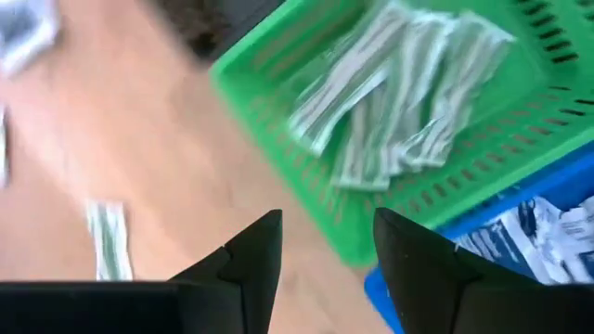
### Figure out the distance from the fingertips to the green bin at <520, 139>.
10.1 centimetres.

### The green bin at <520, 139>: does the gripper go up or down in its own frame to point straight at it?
Up.

